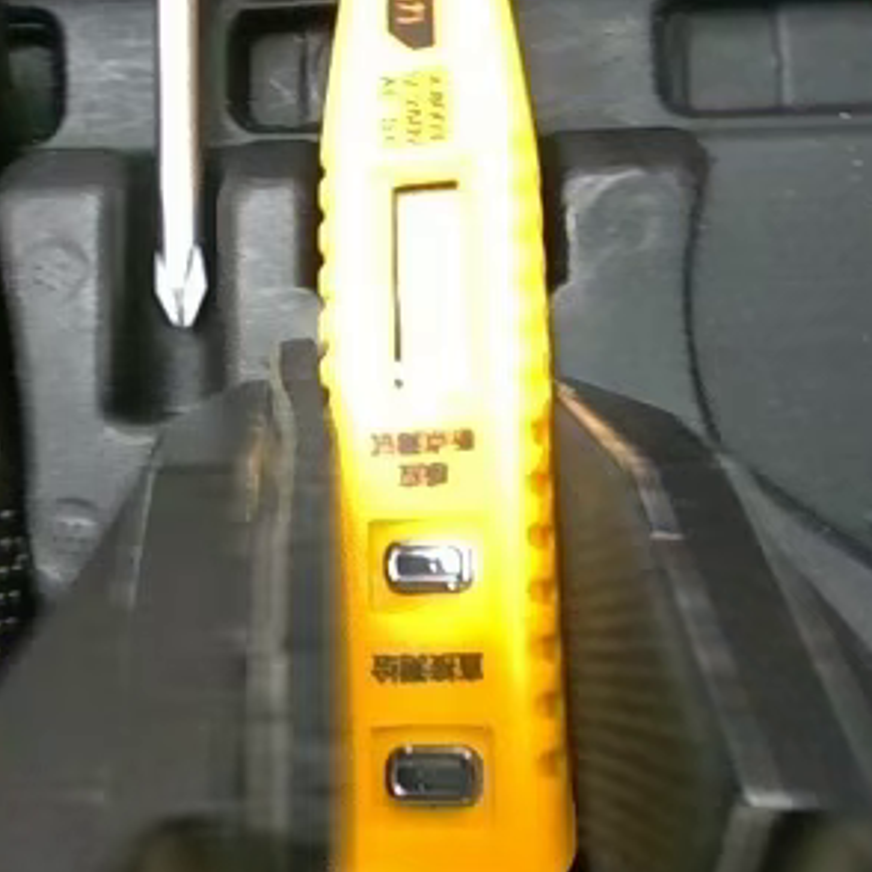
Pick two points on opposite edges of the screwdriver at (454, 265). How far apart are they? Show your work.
Real size: about 1.8 cm
Endpoints: (326, 268), (545, 263)
Apparent size = sqrt((545 - 326)^2 + (268 - 263)^2) = 219 px
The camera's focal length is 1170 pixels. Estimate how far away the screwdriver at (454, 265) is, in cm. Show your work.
Distance from the camera = focal length * real size / apparent size = 1170 * 1.8 / 219 = 9.6 cm
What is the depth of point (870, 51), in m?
0.12
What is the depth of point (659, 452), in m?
0.08
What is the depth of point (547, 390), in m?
0.10
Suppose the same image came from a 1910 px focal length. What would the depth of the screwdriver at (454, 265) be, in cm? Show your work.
Distance from the camera = focal length * real size / apparent size = 1910 * 1.8 / 219 = 15.7 cm
